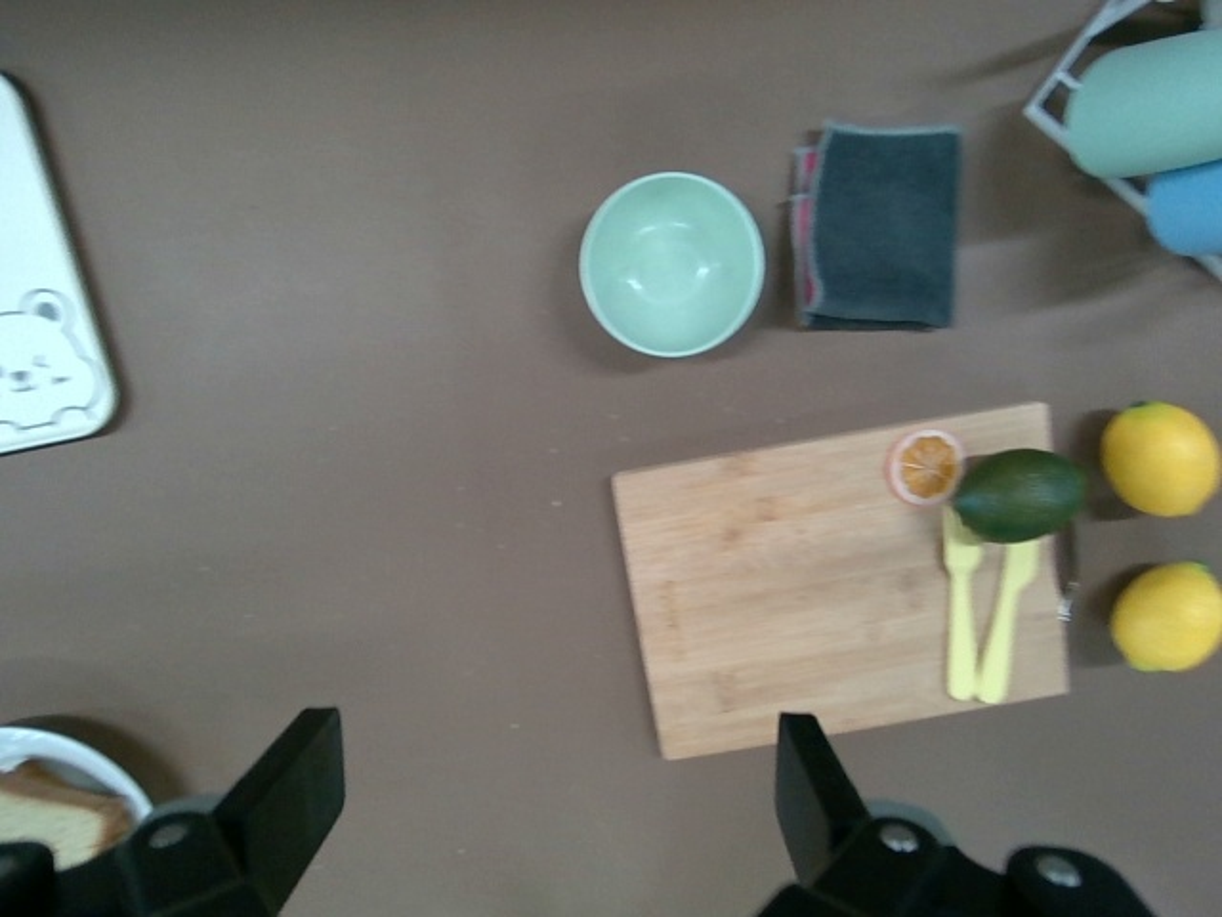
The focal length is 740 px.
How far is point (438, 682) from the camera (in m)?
0.595
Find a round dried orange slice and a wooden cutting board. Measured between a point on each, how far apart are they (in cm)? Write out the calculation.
Round dried orange slice: pixel (927, 459), depth ≈ 54.6 cm
Wooden cutting board: pixel (787, 581), depth ≈ 56.7 cm
Gap across the image ≈ 13.6 cm
Depth gap = 56.7 - 54.6 = 2.1 cm
Total distance = sqrt(gap across the image^2 + depth gap^2) = sqrt(13.6^2 + 2.1^2) = 13.8 cm
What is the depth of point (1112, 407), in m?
0.557
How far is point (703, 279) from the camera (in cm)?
52.6
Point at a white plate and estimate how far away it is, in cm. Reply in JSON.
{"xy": [86, 768], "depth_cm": 57.8}
